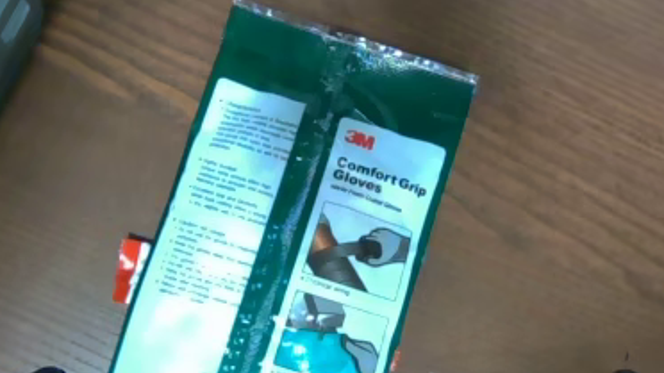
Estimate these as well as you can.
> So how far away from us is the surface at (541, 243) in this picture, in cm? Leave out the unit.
33.8
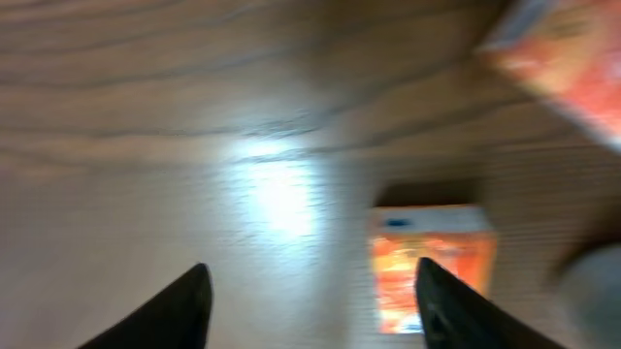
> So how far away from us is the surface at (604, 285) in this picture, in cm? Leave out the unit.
15.2
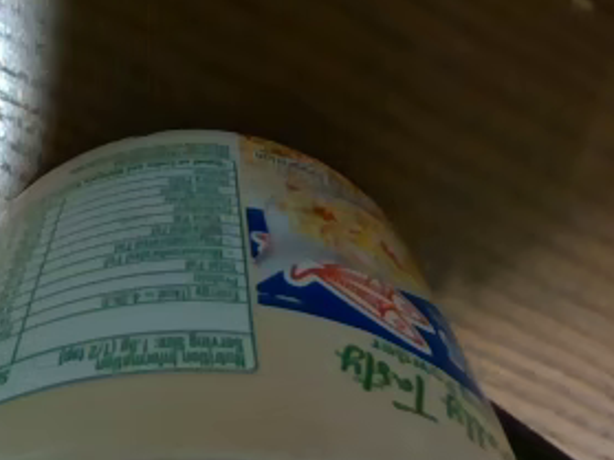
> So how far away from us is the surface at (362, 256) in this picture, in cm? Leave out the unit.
8.1
